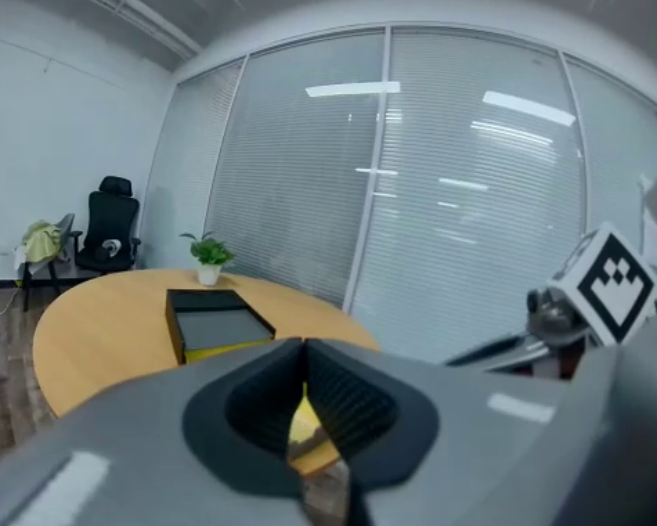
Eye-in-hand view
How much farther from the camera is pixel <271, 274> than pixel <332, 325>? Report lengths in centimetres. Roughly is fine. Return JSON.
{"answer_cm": 42}

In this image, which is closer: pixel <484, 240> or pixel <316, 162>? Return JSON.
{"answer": "pixel <484, 240>"}

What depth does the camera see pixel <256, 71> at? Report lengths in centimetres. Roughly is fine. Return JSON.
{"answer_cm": 111}

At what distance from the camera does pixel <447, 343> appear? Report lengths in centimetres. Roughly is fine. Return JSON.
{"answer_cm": 92}

